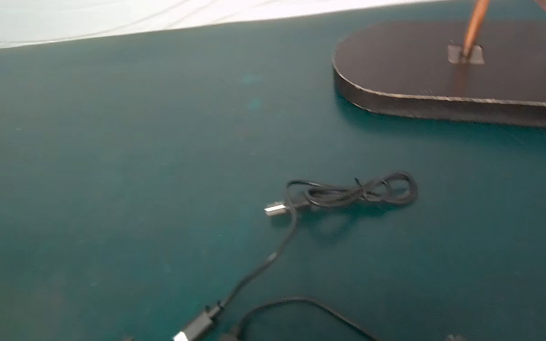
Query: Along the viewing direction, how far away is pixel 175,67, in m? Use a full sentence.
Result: Pixel 175,67 is at a depth of 0.364 m.
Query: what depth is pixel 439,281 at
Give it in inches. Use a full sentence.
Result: Measured from the camera, pixel 439,281 is 6.3 in away.
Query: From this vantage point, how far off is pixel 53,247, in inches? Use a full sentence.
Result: The range from the camera to pixel 53,247 is 8.6 in.
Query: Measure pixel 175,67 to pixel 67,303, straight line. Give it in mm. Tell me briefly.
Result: Straight-line distance, pixel 175,67 to pixel 67,303: 254 mm.
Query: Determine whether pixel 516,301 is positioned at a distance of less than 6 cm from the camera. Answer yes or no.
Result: No
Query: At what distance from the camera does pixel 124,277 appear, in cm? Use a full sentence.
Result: Measured from the camera, pixel 124,277 is 19.3 cm away.
